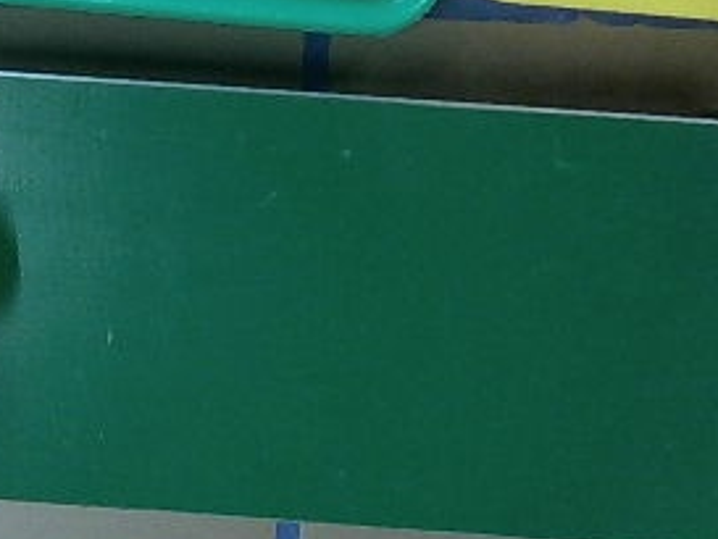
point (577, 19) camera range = 47.7 centimeters
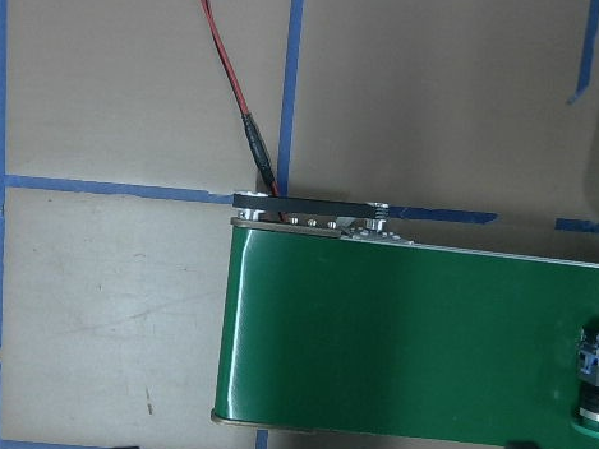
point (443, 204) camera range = 51.5 centimeters
